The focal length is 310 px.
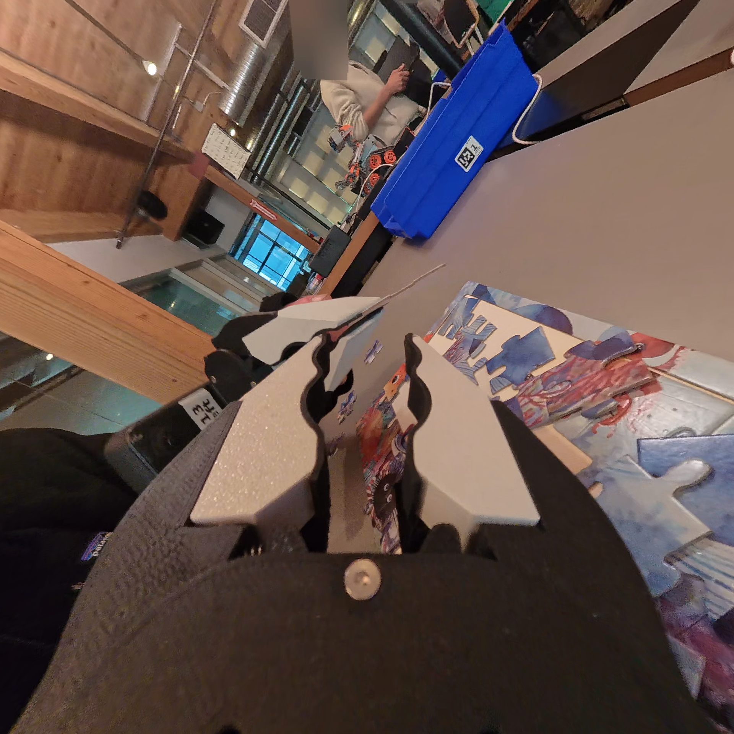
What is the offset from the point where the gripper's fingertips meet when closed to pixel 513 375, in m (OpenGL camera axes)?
(0.100, -0.020, -0.058)

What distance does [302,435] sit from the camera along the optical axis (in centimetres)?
8.1

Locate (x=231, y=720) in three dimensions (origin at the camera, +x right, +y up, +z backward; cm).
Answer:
(-1.6, -4.2, -3.7)

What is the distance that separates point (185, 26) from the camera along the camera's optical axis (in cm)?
324.9

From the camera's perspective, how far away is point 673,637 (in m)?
0.096

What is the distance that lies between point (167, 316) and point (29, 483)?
2.270 ft

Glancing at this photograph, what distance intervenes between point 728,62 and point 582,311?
0.189 meters

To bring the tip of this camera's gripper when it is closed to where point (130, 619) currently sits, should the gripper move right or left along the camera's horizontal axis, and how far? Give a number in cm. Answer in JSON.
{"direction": "left", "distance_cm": 3.7}

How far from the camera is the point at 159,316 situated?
0.864 metres

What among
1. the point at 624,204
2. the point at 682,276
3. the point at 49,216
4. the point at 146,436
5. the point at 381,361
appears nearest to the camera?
the point at 682,276

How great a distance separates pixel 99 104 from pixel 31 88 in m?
0.921

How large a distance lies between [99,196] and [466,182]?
17.028 feet

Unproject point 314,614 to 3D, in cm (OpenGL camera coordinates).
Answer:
(-0.8, -3.7, -4.6)

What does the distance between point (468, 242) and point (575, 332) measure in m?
0.249

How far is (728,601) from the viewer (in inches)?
3.60

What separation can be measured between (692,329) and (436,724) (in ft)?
0.584

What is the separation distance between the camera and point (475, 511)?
0.208ft

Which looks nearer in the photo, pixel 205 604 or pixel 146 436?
pixel 205 604

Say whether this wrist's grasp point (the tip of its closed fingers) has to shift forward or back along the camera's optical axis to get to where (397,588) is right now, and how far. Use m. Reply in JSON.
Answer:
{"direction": "back", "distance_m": 0.104}

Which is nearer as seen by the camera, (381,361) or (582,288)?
(582,288)

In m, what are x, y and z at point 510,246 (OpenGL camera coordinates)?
(0.141, 0.118, -0.303)

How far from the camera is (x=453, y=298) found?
1.142 ft

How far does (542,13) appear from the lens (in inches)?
66.75

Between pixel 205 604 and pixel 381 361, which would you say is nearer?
pixel 205 604

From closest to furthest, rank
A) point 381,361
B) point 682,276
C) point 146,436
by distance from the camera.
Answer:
point 682,276 → point 146,436 → point 381,361

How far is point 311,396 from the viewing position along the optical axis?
0.099m

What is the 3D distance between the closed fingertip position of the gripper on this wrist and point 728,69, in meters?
0.292
